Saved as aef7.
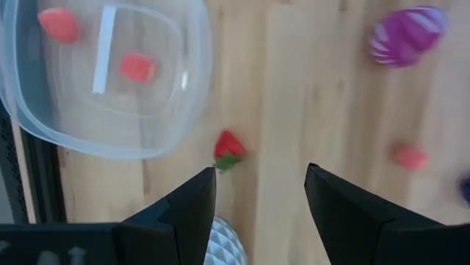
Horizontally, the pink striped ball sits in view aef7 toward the right.
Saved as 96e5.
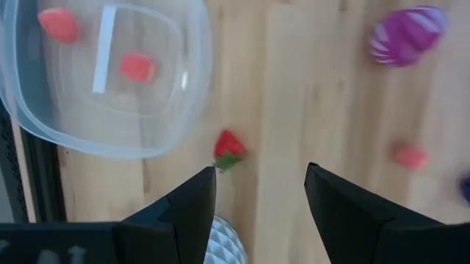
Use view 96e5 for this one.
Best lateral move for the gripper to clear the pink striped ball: left.
